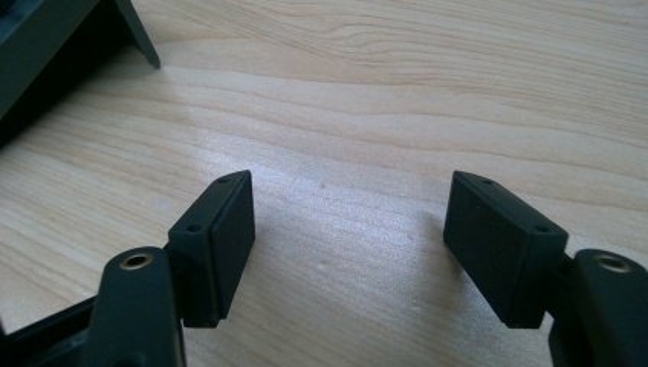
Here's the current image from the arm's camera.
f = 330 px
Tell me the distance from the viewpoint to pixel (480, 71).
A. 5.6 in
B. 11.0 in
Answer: A
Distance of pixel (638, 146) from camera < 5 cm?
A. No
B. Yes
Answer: A
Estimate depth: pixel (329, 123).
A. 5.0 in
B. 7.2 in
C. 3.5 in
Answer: A
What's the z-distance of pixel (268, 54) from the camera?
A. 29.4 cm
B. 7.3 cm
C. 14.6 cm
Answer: C
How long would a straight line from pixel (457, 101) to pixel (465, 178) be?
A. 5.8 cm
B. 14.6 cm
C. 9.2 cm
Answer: A
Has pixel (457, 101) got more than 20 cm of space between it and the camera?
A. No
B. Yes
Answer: A
